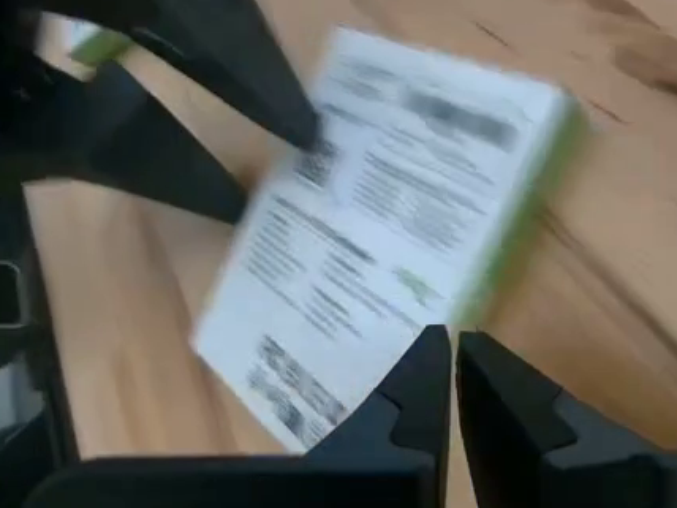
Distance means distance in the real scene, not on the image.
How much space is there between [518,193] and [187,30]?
98 millimetres

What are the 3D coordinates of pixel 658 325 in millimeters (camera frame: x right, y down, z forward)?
(69, 15, 102)

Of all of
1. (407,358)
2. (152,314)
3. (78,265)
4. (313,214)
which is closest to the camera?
(407,358)

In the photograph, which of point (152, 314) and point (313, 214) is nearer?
point (313, 214)

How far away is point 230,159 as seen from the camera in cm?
21.2

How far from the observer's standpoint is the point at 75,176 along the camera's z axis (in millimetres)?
172

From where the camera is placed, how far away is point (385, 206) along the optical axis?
14.7 centimetres

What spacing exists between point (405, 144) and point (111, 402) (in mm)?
177

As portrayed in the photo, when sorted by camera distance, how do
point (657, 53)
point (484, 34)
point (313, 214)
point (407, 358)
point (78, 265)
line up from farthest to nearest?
point (78, 265) > point (313, 214) > point (484, 34) > point (657, 53) > point (407, 358)

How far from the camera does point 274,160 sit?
18.2 cm

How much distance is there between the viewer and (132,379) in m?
0.231

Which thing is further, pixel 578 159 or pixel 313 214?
pixel 313 214

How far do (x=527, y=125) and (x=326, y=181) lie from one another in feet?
0.216

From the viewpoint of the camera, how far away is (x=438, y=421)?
65 mm

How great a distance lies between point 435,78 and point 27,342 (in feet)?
0.800

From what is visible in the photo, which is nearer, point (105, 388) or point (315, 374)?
point (315, 374)

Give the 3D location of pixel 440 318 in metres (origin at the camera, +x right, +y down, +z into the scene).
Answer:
(0.026, 0.016, 0.129)

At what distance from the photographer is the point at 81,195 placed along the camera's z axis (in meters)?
0.291

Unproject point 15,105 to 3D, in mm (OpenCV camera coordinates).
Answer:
(-92, -43, 162)

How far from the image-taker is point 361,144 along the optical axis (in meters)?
0.157

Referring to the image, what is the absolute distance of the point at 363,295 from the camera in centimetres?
14.7

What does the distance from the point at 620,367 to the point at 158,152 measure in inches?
5.82

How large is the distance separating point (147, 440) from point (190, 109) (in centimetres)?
13.9
